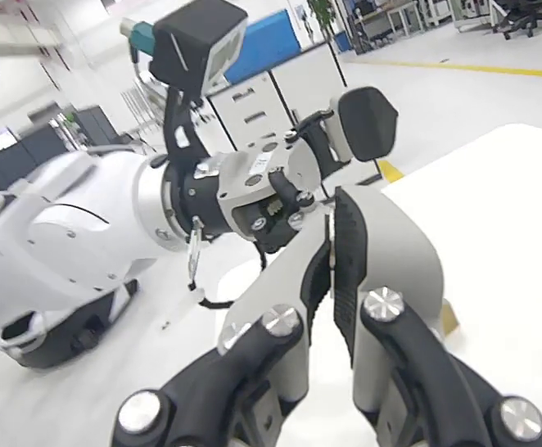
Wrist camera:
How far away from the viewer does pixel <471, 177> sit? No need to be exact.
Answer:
The range from the camera to pixel <471, 177> is 56 cm.
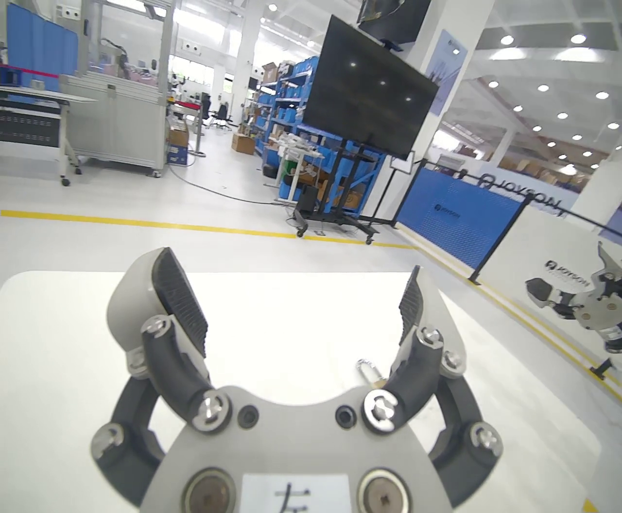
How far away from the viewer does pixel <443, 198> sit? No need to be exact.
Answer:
The range from the camera to pixel <443, 198> is 308 cm.
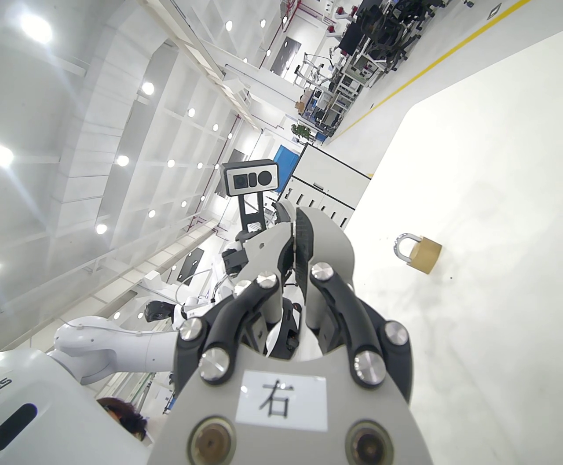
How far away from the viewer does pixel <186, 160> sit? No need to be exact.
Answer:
The range from the camera to pixel <186, 160> is 513 cm.
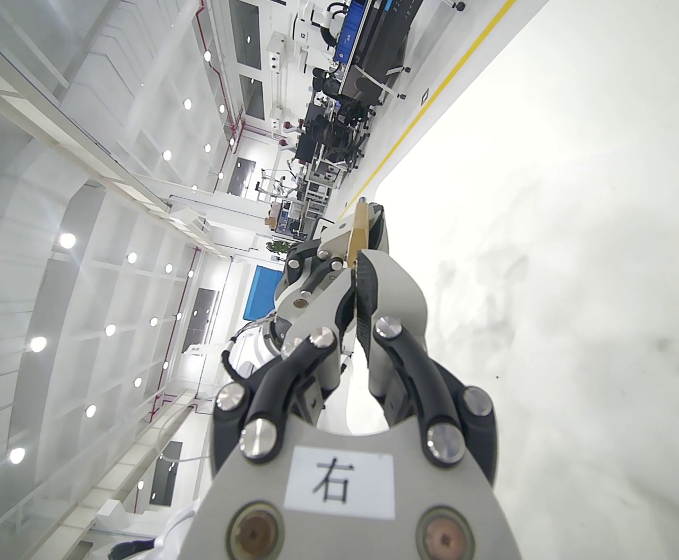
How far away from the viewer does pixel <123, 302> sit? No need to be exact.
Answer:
The range from the camera to pixel <123, 302> is 403 cm.
